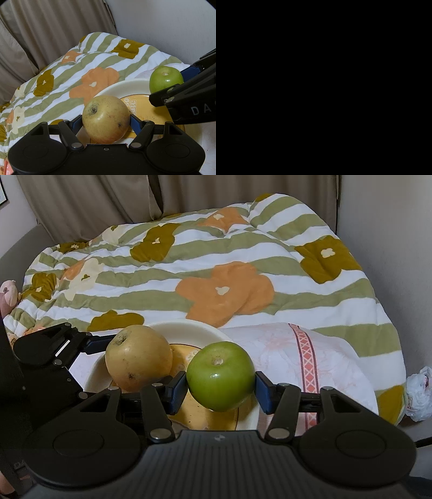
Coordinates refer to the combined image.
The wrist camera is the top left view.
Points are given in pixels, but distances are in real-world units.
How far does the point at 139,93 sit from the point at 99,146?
0.148 meters

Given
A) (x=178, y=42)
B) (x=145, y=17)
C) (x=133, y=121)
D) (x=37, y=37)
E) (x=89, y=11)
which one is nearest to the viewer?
(x=133, y=121)

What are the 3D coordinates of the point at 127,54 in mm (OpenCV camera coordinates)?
(139, -258, 613)

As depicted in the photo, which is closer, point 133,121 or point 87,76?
point 133,121

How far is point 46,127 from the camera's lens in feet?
0.257

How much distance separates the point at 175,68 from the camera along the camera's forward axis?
0.205m

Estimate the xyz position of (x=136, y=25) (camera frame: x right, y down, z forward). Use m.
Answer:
(0.289, -0.661, 0.781)

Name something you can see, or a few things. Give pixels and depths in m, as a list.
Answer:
- green apple (166,78): 0.109 m
- cream plate (121,86): 0.190 m
- striped quilt (75,70): 0.627 m
- white wall (168,27): 0.502 m
- speckled yellow apple (106,118): 0.117 m

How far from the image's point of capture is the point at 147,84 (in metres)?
0.176

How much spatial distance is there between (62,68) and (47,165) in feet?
2.351

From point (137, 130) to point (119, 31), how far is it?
1.275 meters

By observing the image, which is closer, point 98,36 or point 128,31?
point 98,36

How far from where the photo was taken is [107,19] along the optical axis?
3.134 feet

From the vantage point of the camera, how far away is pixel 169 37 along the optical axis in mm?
564

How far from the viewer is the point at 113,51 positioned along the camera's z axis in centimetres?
69.5

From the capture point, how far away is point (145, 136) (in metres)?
0.071

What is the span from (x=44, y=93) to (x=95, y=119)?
2.305 ft

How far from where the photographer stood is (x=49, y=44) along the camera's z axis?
0.887 m
